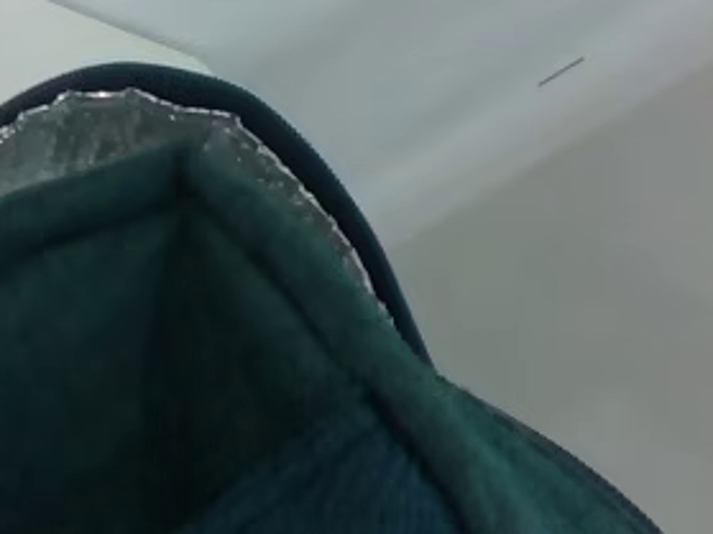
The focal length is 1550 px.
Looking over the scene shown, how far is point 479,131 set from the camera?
129.9cm

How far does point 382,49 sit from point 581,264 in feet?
1.856

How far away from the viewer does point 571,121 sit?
4.662 feet

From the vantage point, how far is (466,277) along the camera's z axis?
152.3cm

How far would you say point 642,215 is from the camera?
4.880 feet

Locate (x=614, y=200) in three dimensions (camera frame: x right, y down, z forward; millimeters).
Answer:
(238, -61, 1488)

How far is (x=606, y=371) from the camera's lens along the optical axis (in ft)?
4.964

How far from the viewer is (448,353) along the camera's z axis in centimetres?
153.7

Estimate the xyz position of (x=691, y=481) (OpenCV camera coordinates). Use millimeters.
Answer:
(314, 204, 1516)

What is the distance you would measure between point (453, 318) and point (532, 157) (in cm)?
17.4

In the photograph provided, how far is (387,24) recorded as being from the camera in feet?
3.103

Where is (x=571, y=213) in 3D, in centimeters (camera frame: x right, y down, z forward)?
(20.0, -5.0, 149.7)

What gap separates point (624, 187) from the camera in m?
1.486

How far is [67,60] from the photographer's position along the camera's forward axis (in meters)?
0.699
